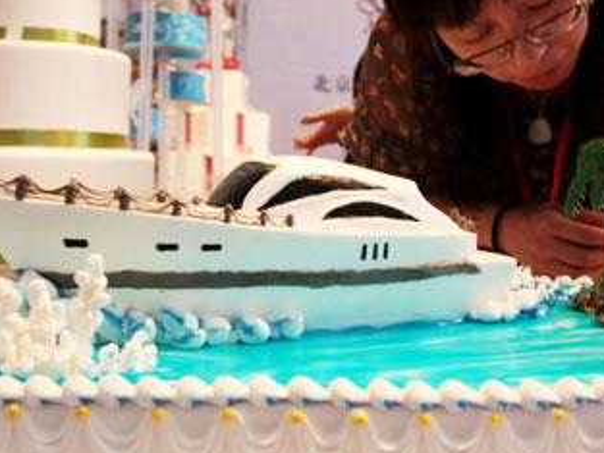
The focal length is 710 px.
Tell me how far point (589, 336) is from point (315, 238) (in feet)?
1.42

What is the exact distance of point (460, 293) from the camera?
1145 mm

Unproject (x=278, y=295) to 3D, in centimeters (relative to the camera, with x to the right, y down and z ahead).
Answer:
(-3, 10, 104)

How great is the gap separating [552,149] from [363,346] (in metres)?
0.79

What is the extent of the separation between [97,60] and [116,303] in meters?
1.40

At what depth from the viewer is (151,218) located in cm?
98

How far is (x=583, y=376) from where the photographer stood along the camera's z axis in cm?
81

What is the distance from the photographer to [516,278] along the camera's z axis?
1270 millimetres

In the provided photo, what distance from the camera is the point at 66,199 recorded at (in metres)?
0.97

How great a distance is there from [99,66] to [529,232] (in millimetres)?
1456

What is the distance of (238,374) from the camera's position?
86 centimetres

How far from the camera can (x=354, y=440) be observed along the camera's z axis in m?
0.75

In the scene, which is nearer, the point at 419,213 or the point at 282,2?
the point at 419,213

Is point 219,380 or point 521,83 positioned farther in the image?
point 521,83

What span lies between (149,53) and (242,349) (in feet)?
7.78

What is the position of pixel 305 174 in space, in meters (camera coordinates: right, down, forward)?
(0.01, -0.08, 1.12)

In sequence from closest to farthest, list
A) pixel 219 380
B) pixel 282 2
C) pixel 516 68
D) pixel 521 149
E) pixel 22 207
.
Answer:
pixel 219 380
pixel 22 207
pixel 516 68
pixel 521 149
pixel 282 2

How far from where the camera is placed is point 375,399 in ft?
2.46

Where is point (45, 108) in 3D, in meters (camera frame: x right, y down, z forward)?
(-0.75, -0.35, 2.15)

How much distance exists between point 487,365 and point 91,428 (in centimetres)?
47

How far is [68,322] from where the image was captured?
0.94 meters

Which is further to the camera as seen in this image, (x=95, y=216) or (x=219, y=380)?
(x=95, y=216)

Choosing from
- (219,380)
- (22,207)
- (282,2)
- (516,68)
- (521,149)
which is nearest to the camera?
(219,380)
